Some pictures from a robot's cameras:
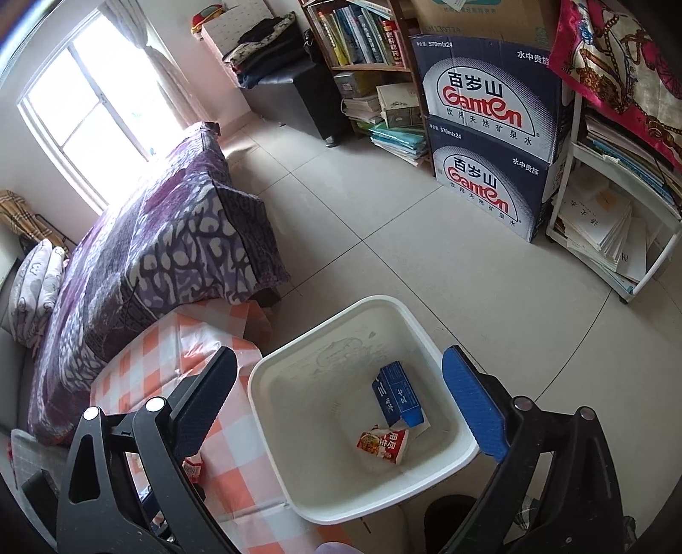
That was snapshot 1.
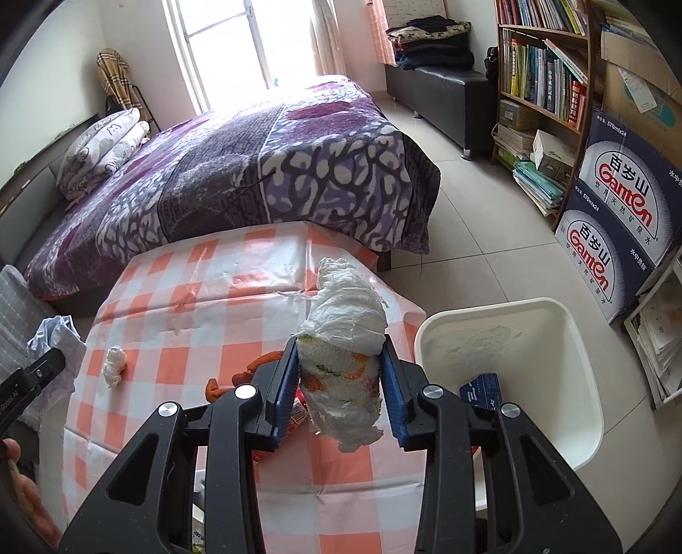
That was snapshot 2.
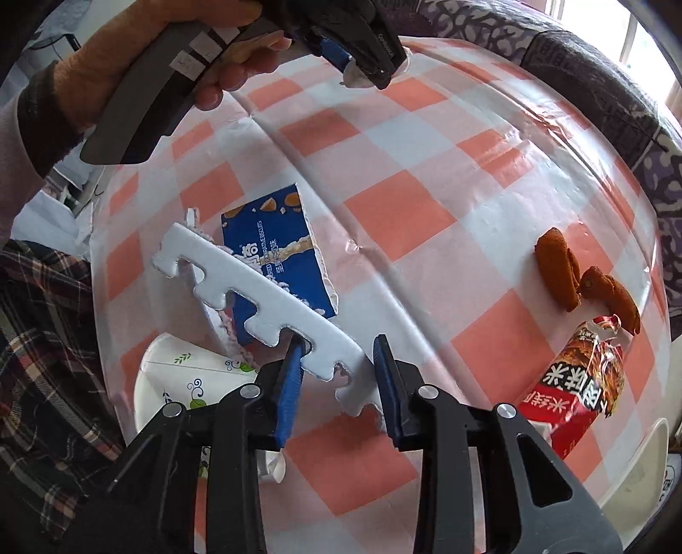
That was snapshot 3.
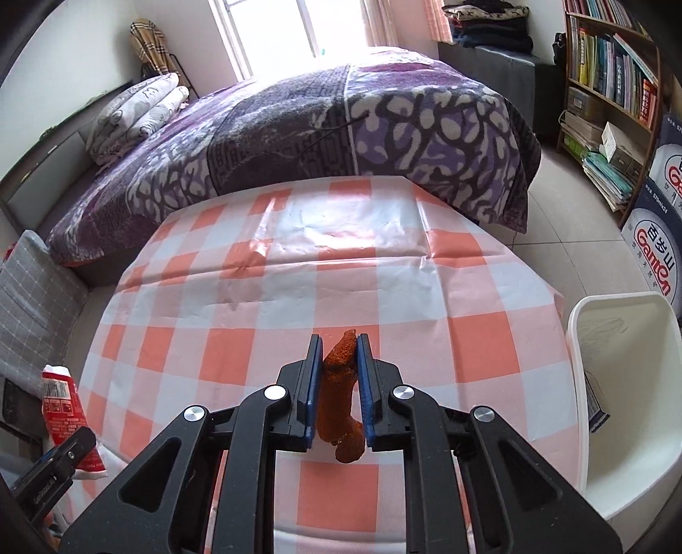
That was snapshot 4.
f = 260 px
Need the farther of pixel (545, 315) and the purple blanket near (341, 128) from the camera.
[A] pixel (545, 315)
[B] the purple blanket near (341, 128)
B
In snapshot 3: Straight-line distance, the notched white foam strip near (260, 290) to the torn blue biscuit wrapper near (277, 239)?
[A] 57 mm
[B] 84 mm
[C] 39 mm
A
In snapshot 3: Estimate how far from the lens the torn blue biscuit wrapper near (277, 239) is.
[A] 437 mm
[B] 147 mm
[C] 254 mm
B
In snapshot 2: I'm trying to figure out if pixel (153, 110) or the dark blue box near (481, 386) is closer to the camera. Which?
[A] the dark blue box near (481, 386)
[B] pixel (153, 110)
A
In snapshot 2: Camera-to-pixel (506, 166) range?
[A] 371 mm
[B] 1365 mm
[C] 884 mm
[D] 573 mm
C
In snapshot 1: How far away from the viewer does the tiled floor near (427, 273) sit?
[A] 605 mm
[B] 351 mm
A
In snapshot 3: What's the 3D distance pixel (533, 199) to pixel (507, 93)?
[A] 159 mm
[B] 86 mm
A
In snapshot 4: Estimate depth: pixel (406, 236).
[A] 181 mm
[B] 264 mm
B
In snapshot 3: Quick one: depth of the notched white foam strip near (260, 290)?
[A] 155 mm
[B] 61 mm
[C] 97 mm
C
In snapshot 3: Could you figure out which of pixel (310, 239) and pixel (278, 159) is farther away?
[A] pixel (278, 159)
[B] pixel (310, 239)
A
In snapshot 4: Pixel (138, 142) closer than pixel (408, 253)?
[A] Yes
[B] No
B
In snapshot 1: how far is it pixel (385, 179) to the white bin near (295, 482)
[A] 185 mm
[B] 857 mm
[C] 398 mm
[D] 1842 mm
B
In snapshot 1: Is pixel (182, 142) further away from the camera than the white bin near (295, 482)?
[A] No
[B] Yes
B
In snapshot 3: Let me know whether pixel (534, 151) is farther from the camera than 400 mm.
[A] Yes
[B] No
B
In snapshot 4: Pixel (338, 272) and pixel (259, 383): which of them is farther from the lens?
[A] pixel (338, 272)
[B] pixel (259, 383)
A
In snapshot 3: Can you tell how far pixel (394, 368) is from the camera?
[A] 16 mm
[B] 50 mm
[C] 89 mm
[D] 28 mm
C
